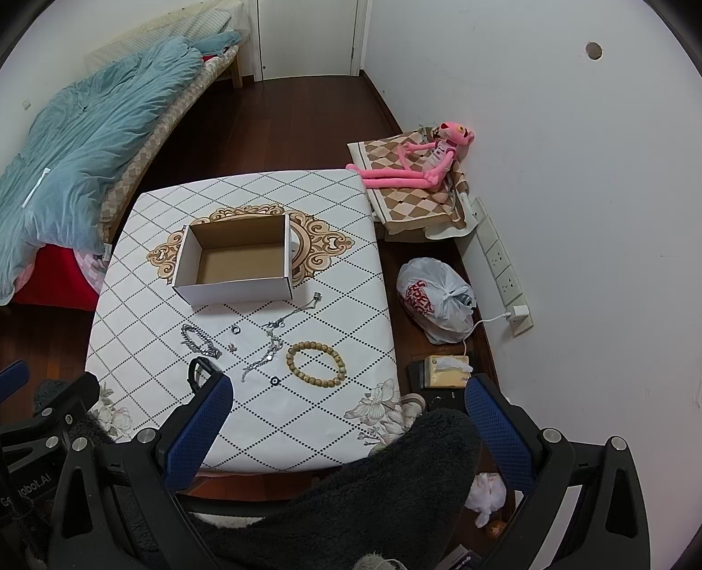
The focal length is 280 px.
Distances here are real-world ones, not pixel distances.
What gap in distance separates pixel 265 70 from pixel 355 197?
2.248m

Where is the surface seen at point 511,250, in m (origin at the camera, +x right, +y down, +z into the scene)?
(0.439, -0.097, 0.670)

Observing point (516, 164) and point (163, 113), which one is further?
point (163, 113)

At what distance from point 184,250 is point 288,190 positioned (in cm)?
25.8

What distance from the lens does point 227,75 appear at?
1.727 m

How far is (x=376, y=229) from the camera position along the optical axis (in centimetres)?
91.7

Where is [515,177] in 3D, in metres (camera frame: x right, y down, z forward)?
(0.434, -0.288, 0.603)

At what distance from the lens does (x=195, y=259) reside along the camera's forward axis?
430 millimetres

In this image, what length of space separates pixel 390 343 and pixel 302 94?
2076 millimetres

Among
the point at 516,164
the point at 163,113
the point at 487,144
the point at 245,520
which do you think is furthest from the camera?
the point at 163,113

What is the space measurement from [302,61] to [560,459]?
2.699 m

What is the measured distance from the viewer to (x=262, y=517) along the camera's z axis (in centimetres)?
28.5

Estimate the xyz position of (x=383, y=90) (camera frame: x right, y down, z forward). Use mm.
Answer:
(221, -1325, 1549)

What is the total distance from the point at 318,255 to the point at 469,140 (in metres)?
0.680

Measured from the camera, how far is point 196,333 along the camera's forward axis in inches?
15.34

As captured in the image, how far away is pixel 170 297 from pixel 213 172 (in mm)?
1088

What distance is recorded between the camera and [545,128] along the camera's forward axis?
1.479 ft

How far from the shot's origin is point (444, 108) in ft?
2.901

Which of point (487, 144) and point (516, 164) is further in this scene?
point (487, 144)

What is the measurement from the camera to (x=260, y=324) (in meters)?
0.408

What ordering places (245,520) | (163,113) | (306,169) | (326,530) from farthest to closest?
1. (306,169)
2. (163,113)
3. (245,520)
4. (326,530)

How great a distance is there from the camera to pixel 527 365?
61.3 cm
